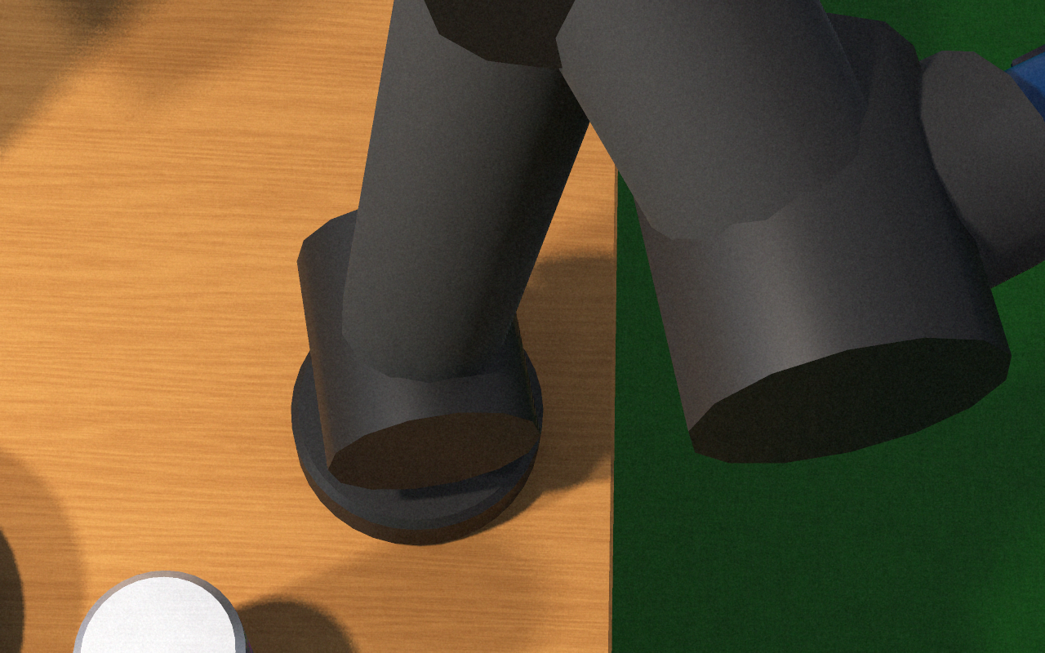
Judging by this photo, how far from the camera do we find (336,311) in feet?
2.563

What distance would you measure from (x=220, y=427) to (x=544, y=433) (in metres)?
0.169

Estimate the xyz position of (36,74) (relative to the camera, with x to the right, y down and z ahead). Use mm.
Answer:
(-274, -142, 988)

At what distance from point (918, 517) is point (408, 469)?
3.606 ft

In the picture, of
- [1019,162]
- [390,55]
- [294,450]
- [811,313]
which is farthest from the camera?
[294,450]

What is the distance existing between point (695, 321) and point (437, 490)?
0.384 metres

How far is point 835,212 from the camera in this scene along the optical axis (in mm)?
489

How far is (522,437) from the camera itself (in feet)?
2.610

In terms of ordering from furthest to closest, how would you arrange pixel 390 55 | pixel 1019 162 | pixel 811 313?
pixel 390 55 > pixel 1019 162 > pixel 811 313

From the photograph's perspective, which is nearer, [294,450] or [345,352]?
[345,352]

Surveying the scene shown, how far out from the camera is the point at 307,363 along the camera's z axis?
890 mm

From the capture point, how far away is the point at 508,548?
2.927 ft

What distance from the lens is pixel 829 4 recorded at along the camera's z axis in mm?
2041

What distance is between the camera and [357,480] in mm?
808

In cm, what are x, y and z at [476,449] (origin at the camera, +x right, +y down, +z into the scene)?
(-2.1, 5.6, 79.8)

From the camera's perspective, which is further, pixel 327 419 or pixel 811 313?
pixel 327 419

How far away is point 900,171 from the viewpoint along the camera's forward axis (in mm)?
500

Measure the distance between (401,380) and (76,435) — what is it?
0.235 meters

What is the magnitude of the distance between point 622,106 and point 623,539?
131.6 cm

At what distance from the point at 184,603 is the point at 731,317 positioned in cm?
36.0

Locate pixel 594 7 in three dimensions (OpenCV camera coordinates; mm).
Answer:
(19, -86, 471)

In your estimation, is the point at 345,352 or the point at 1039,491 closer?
the point at 345,352

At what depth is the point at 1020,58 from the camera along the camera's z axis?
628mm
